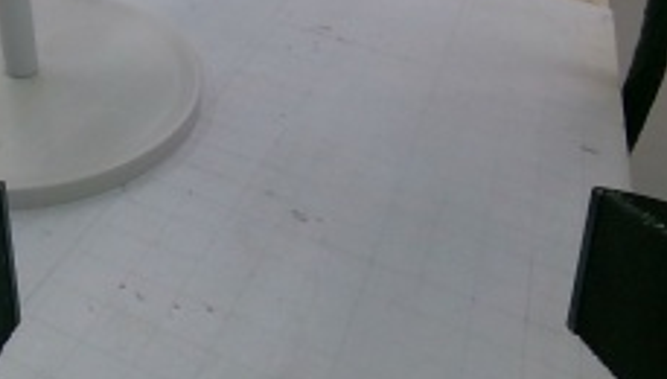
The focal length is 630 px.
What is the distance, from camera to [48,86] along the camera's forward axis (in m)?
0.336

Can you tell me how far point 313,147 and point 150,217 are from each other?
0.108m

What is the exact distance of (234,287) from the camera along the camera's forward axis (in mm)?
276

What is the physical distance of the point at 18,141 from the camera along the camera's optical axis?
0.298 metres

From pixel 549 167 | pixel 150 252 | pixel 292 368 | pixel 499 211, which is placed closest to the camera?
pixel 292 368

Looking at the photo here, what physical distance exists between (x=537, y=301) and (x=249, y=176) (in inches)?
5.95

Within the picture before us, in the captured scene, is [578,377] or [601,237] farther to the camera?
[578,377]

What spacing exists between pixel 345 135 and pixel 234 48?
0.110m

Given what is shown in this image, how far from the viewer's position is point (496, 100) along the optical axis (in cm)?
44.1

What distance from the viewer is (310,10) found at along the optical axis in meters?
0.491

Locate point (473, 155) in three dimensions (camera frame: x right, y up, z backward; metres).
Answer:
(0.080, 0.020, -0.388)

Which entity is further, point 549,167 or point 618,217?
point 549,167

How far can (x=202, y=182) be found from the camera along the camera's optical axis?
12.66 inches

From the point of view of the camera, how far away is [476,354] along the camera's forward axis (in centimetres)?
27.9

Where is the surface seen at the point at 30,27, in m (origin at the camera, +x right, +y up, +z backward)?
(-0.167, 0.090, -0.326)

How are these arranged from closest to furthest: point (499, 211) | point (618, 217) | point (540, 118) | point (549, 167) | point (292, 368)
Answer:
1. point (618, 217)
2. point (292, 368)
3. point (499, 211)
4. point (549, 167)
5. point (540, 118)

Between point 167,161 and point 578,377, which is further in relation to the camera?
point 167,161

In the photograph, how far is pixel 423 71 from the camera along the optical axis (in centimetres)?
45.1

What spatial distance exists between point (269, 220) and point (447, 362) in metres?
0.104

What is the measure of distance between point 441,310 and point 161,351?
0.410 ft

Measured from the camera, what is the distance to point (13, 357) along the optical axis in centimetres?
22.6

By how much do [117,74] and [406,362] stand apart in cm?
22.8

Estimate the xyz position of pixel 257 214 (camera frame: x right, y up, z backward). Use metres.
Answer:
(-0.038, -0.012, -0.313)
